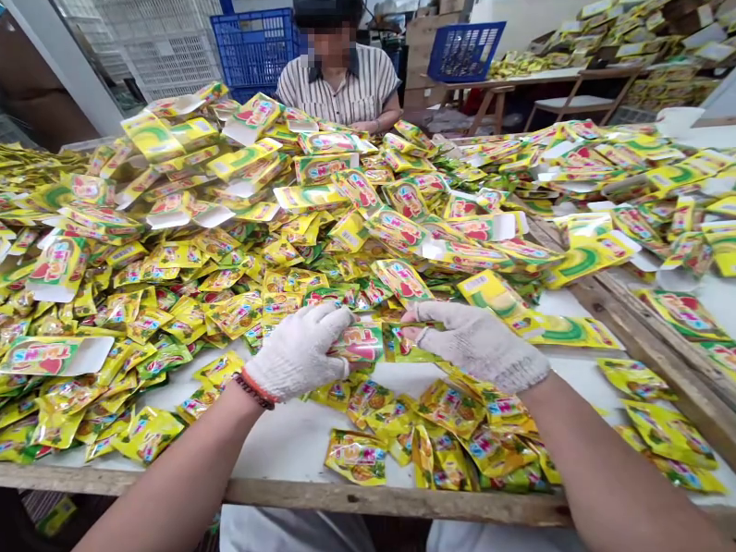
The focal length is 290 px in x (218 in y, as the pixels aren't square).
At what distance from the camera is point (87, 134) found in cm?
221.7

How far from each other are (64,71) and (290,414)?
8.467 ft

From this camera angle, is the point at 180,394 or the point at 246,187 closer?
the point at 180,394

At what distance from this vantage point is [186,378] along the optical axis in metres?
0.363

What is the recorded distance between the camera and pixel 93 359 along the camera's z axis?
1.017 feet

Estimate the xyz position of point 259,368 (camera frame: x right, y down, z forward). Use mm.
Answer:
(-108, 122, 281)

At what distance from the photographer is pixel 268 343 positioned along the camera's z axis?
0.308 metres

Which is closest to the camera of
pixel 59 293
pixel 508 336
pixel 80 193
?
pixel 508 336

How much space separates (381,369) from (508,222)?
0.370 m

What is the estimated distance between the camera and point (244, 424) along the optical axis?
25.8 cm

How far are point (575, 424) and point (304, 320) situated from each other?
0.804 ft

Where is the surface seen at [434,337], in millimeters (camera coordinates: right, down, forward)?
(59, 76, 299)

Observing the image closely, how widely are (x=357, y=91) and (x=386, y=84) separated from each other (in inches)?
4.27

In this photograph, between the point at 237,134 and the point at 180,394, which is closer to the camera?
the point at 180,394

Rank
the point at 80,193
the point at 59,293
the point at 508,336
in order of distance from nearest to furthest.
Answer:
the point at 508,336
the point at 59,293
the point at 80,193

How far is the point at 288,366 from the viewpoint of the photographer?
282mm

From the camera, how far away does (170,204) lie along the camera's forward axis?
386mm

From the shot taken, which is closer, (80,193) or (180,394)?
(180,394)

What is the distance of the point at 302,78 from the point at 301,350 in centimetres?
122.5

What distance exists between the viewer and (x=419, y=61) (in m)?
3.256

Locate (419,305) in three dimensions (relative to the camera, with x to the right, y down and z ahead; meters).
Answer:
(0.050, 0.040, 0.325)

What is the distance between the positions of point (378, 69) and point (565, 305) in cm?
113.3

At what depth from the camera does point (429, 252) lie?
0.470 m
